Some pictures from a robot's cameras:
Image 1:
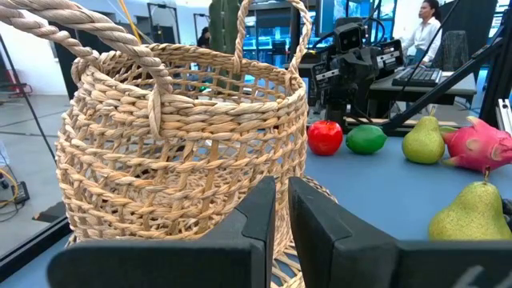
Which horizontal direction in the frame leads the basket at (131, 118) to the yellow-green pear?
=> Right.
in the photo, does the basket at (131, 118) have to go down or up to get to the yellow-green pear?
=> Down.
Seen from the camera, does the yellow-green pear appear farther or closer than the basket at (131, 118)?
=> Farther.
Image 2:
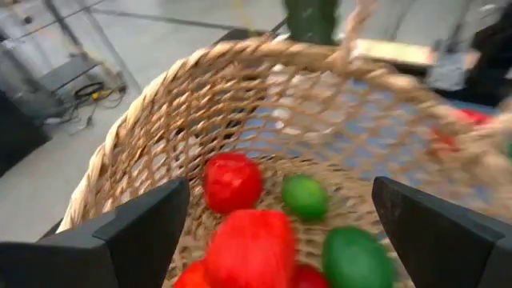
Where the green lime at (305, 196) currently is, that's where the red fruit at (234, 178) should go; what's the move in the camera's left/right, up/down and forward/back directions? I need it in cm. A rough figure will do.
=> Right by 8cm, down by 2cm, forward by 2cm.
